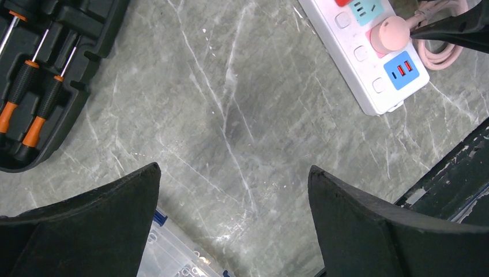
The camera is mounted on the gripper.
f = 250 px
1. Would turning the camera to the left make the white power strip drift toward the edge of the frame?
Yes.
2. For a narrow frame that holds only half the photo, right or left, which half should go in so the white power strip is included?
Right.
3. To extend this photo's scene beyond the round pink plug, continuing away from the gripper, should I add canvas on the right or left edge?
Right.
